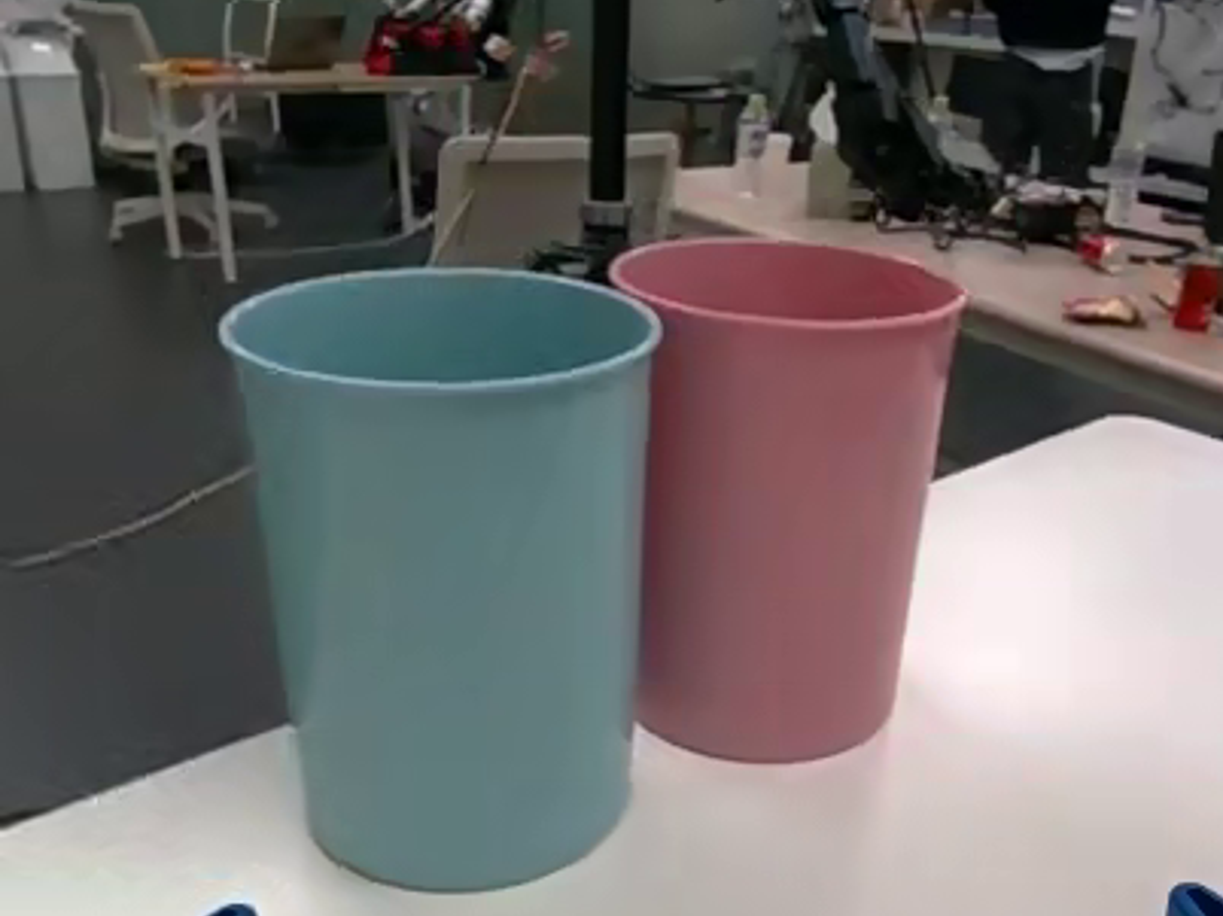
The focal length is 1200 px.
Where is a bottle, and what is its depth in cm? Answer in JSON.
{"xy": [752, 132], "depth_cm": 258.6}
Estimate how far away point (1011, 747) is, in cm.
61.3
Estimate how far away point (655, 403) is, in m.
0.521
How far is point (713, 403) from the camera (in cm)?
50.4
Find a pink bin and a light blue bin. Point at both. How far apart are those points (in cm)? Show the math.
Pink bin: pixel (792, 436), depth ≈ 50.4 cm
Light blue bin: pixel (448, 515), depth ≈ 41.1 cm
Offset across the image ≈ 13.0 cm
Depth offset = 50.4 - 41.1 = 9.3 cm
Total distance = √(offset across the image² + depth offset²) = √(13.0² + 9.3²) = 16.0 cm
